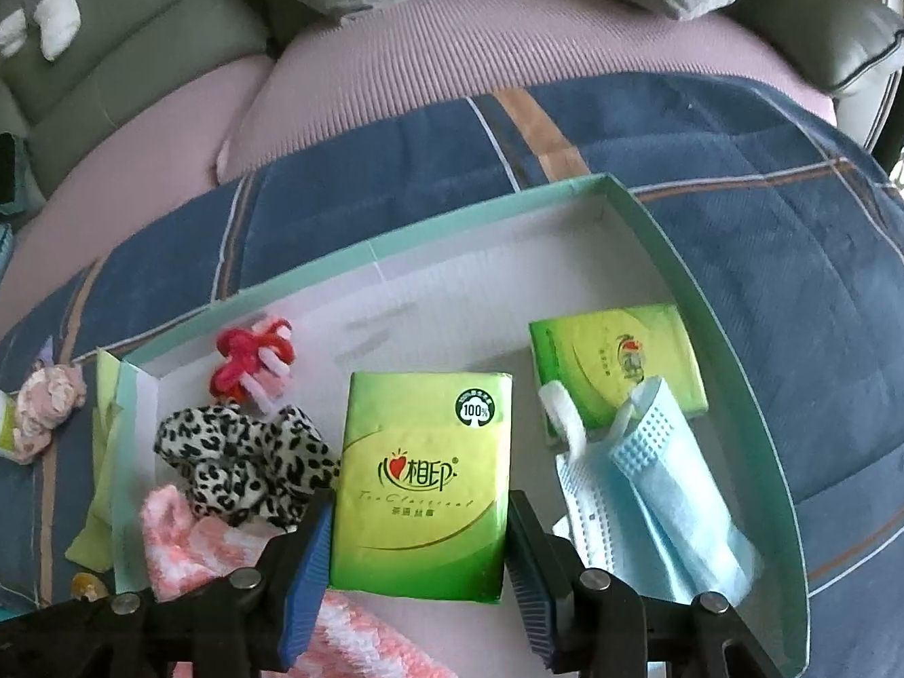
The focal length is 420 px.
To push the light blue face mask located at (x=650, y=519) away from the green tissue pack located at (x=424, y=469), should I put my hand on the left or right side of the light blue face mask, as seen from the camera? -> left
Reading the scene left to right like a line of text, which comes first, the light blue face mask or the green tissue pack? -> the green tissue pack
